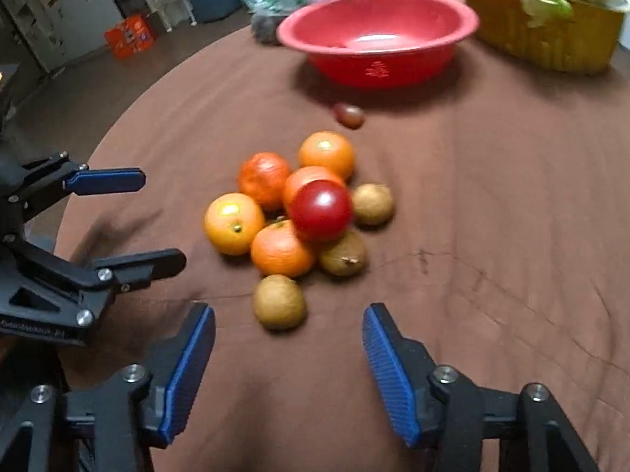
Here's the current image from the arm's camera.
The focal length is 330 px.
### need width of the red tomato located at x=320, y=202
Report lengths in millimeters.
~30 millimeters

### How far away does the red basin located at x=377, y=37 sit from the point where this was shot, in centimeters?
~33.9 centimeters

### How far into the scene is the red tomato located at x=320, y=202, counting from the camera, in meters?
~0.153 meters

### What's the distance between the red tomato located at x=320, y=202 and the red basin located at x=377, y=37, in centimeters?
~29.8 centimeters

